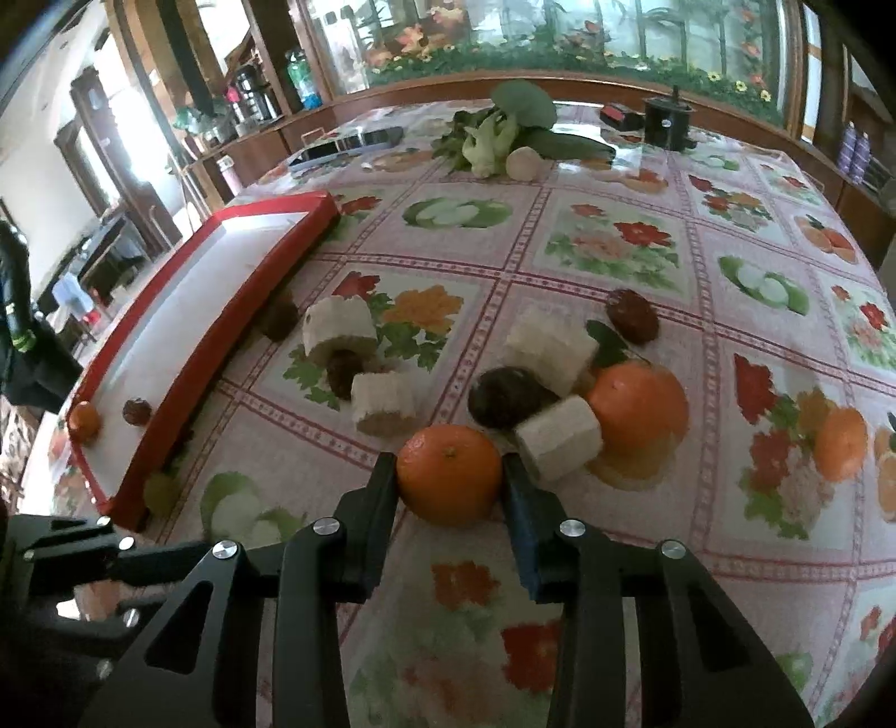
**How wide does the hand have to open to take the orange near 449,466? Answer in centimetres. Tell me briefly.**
Width-wise, the orange near 449,466 comes in at 3.4 cm.

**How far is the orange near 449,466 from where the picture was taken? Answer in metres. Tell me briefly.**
The orange near 449,466 has a depth from the camera of 0.103 m.

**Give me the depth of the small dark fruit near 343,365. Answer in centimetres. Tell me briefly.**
From the lens, the small dark fruit near 343,365 is about 14.9 cm away.

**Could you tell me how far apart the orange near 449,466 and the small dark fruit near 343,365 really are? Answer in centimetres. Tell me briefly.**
The orange near 449,466 and the small dark fruit near 343,365 are 7.3 cm apart.

